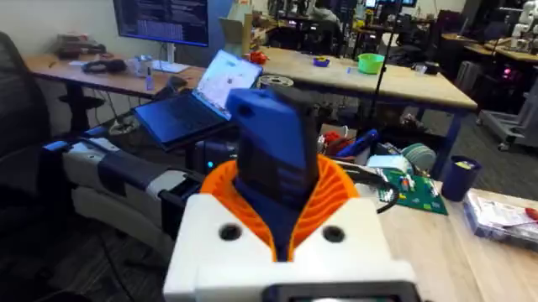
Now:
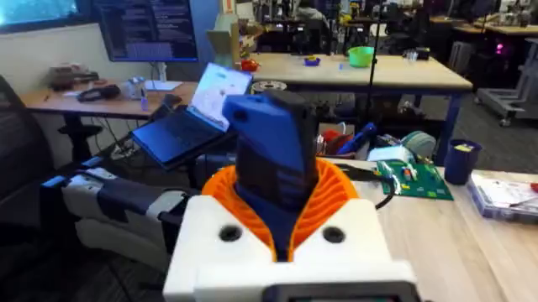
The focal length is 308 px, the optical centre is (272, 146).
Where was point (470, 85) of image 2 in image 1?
[474, 105]
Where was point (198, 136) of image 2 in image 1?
[201, 121]
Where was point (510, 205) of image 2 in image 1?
[503, 226]
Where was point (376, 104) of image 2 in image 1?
[379, 112]
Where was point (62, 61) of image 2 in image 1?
[70, 30]
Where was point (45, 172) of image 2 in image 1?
[43, 137]
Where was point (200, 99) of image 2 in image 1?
[206, 84]
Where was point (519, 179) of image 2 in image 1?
[515, 203]
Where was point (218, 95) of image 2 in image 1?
[226, 83]
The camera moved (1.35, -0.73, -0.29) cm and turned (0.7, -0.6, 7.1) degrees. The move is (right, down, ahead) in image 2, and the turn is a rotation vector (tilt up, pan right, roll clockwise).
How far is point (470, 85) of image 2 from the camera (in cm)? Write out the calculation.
Same point in image 1: (474, 105)
Lens distortion: small
With the camera's turn undone = (474, 105) rotated by (-0.7, 0.6, -7.1) degrees = (472, 84)
Disparity in x = 472 − 470 = 2 px, too small to triangulate
Estimated depth ≈ 203.3 cm
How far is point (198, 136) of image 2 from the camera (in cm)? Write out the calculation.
Same point in image 1: (201, 121)
Lens distortion: small
With the camera's turn undone = (201, 121) rotated by (-0.7, 0.6, -7.1) degrees = (202, 134)
Disparity in x = 202 − 198 = 4 px, too small to triangulate
Estimated depth ≈ 105.0 cm
